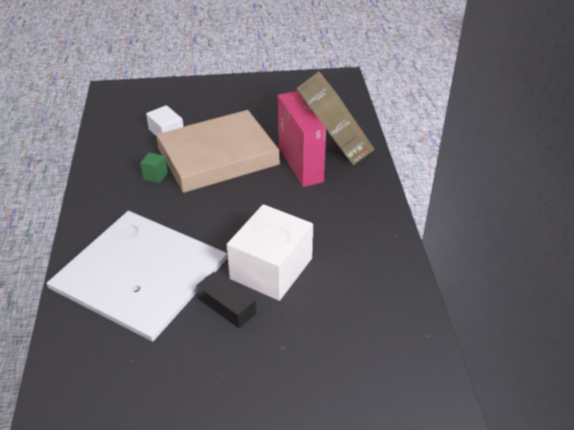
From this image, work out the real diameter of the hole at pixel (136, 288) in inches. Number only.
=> 0.5
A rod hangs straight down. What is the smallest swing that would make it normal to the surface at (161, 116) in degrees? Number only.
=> 0
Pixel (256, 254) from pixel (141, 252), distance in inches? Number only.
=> 7.6
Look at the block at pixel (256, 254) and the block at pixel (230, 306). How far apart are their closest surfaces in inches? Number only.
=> 0.9
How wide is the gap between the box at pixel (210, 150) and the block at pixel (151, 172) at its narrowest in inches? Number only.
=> 0.3
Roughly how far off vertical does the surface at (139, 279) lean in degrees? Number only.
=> 90
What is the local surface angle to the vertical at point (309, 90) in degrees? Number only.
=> 59
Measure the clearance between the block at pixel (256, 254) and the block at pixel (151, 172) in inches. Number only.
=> 8.8
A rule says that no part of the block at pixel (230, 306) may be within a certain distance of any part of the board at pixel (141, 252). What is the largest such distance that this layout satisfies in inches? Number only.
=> 0.3
